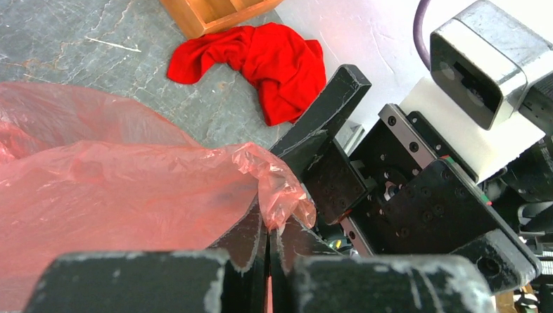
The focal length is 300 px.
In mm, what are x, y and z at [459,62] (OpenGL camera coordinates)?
(76, 39, -125)

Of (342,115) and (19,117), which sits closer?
(342,115)

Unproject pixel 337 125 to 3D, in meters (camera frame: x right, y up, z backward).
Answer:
(0.038, 0.019, -0.190)

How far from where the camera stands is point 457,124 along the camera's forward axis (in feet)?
0.508

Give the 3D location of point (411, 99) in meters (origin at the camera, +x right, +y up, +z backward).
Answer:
(0.077, 0.033, -0.175)

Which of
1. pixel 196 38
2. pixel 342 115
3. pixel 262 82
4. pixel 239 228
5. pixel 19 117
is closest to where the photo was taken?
pixel 239 228

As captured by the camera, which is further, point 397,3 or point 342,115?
point 397,3

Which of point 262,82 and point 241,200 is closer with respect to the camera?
point 241,200

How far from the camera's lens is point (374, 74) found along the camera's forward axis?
0.675 metres

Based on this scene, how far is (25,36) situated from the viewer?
0.342m

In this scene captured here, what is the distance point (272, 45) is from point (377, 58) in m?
0.236

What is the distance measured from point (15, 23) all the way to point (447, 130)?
0.446 meters

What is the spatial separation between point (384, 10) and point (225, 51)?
33.0 cm

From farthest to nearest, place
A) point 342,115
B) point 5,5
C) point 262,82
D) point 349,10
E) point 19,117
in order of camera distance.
point 349,10, point 262,82, point 5,5, point 19,117, point 342,115

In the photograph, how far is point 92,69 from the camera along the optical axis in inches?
14.99

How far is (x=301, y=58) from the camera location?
0.605m

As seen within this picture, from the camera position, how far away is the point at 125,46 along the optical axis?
418 millimetres

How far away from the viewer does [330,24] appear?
2.162 feet

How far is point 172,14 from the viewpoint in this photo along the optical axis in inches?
18.71

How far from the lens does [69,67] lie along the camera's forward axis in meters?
0.363

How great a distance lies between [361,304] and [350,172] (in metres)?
0.171

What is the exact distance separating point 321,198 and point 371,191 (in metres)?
0.037

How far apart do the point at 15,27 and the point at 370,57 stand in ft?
1.955
